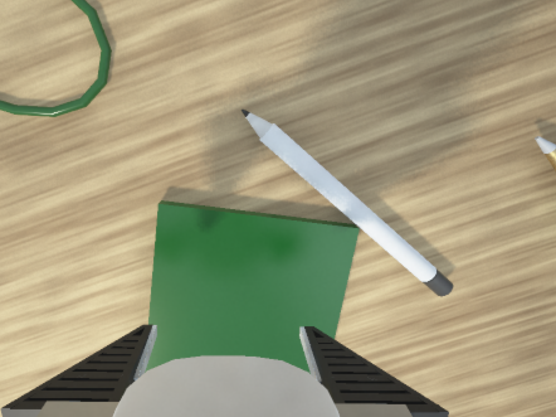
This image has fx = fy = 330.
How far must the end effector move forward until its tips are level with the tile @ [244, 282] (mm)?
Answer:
~36 mm
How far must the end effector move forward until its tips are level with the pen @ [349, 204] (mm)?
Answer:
~37 mm
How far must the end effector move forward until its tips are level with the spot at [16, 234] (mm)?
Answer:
~43 mm
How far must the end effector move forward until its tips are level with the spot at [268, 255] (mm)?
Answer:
~37 mm
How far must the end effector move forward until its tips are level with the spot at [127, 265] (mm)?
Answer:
~43 mm
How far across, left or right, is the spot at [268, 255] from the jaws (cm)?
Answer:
Right: 1.9 cm
